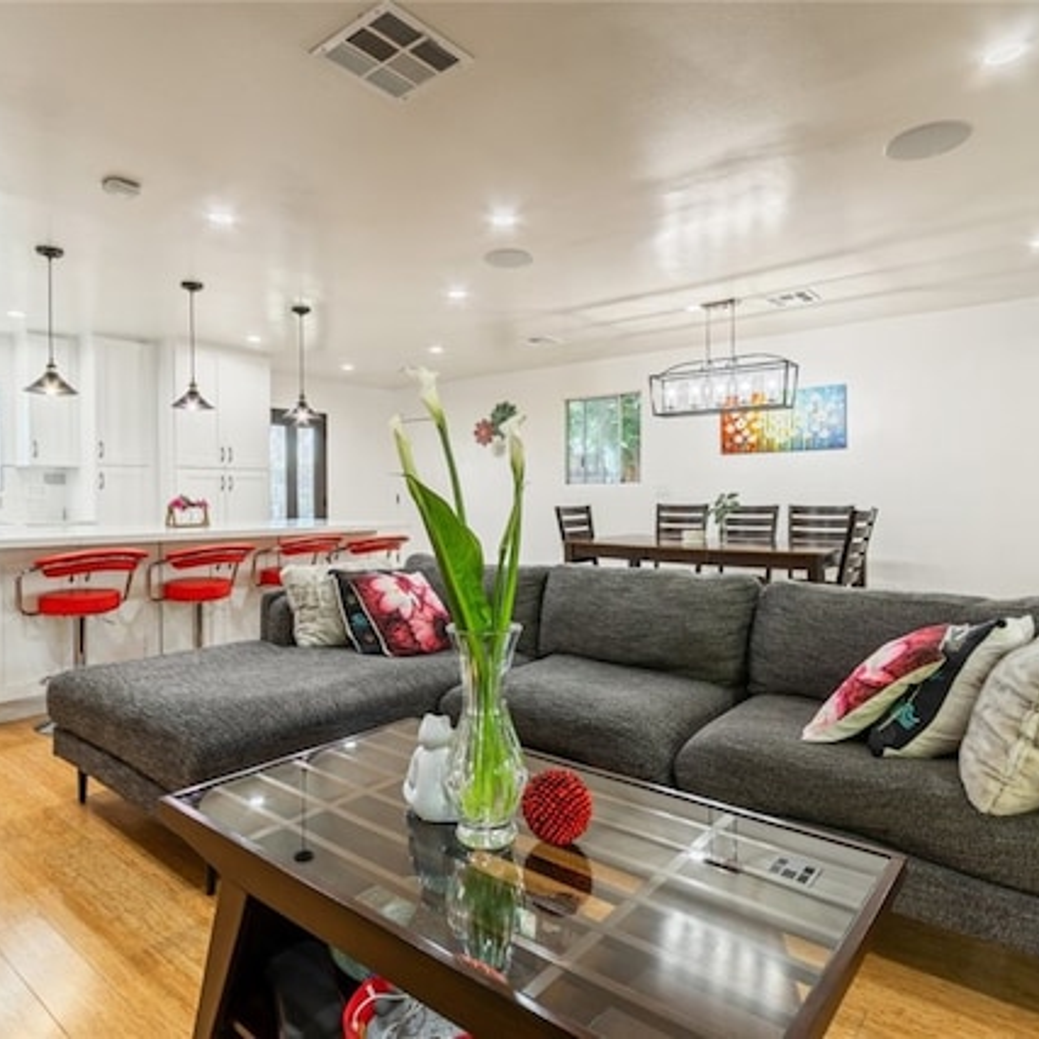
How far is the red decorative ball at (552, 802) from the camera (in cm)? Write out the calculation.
Edge pixels: (557, 766), (557, 846)
Physical size ≈ 15.1 cm
Size in pixels = 846 − 766 = 80 px
Focal length ≈ 710 px
Distance from the camera = focal length × physical size ÷ size in pixels = 710 × 15.1 ÷ 80 = 134.0 cm
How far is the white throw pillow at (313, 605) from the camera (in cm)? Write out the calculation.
Edge pixels: (305, 565), (321, 647)
Physical size ≈ 37.6 cm
Size in pixels = √((321 − 305)² + (647 − 565)²) = 84 px
Distance from the camera = focal length × physical size ÷ size in pixels = 710 × 37.6 ÷ 84 = 317.8 cm
